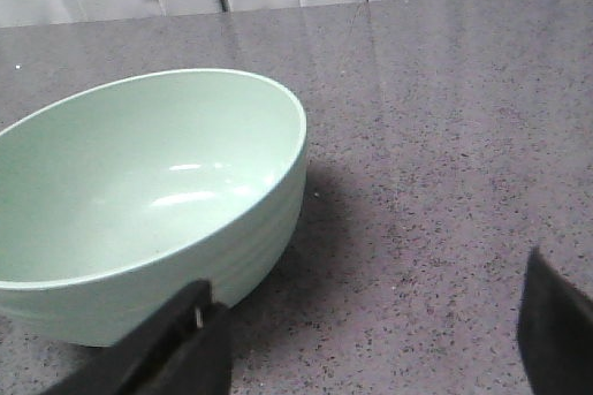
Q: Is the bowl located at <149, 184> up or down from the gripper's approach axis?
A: down
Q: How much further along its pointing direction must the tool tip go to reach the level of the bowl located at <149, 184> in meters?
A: 0.272m
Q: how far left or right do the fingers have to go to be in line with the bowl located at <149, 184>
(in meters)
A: left by 0.154m
